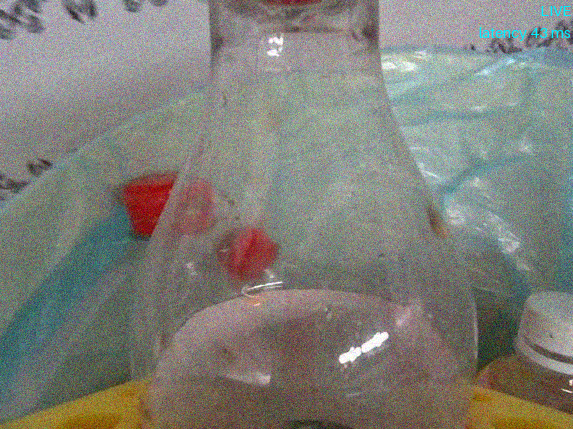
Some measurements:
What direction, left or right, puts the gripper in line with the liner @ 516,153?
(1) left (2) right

(2) right

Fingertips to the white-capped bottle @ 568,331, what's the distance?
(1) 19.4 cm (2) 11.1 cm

(2) 11.1 cm

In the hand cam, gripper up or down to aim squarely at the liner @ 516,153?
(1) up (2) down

(1) up

